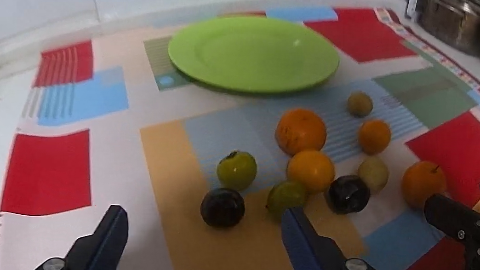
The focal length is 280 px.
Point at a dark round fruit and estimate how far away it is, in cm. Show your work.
Pixel: (221, 208)
Edges: (200, 207), (244, 207)
Size in the image = 244 - 200 = 44 px
Actual size: about 2.9 cm
Distance from the camera = focal length * actual size / size in the image = 280 * 2.9 / 44 = 18.5 cm
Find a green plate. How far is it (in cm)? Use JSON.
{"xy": [252, 54], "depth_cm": 35.8}
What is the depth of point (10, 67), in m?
0.376
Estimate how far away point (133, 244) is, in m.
0.178
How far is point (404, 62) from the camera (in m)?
0.362
